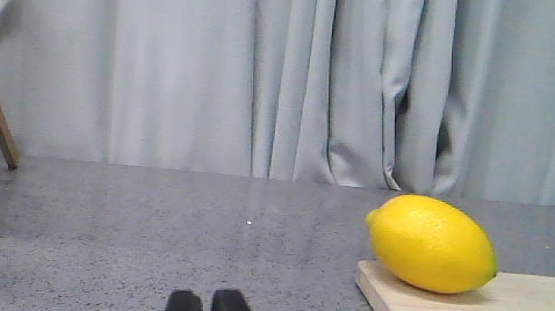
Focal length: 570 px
Query: How far should the jaws open to grab the yellow lemon, in millimetres? Just the number.
Result: 62
Query: What depth would a depth sensor at the camera report for the yellow lemon, in millimetres? Just the number.
Result: 388
